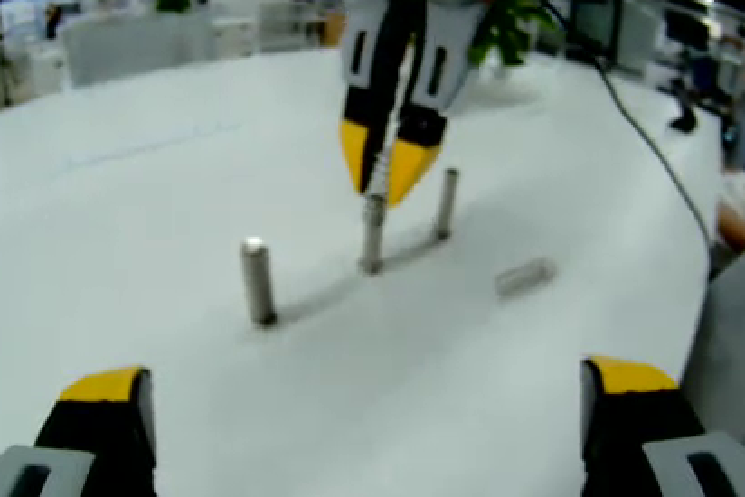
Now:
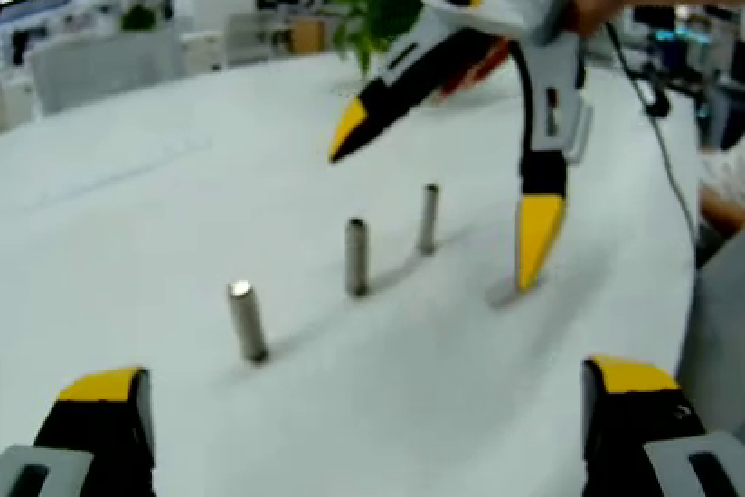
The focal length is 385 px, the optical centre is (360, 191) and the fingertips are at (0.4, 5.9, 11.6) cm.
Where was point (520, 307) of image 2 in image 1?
[531, 298]
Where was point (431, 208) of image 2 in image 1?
[450, 193]
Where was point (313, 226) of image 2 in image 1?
[331, 205]
